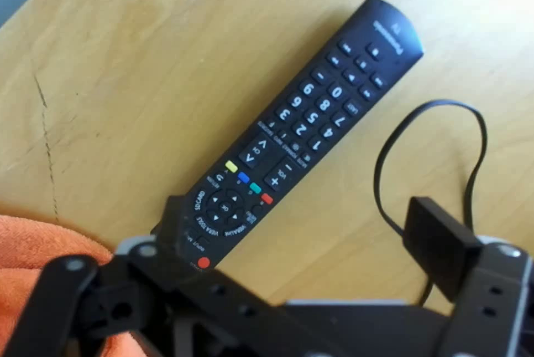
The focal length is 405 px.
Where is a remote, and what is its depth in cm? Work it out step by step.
Position in the image: (286, 130)
Opposite edges: (264, 110), (319, 161)
Span in pixels = sqrt((319 - 264)^2 + (161 - 110)^2) = 75 px
Actual span: about 4.9 cm
Depth = focal length * actual span / span in pixels = 405 * 4.9 / 75 = 26.5 cm
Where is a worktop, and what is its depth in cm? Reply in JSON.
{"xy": [137, 80], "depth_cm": 27.3}
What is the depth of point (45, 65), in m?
0.269
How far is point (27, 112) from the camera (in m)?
0.276
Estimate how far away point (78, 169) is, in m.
0.288
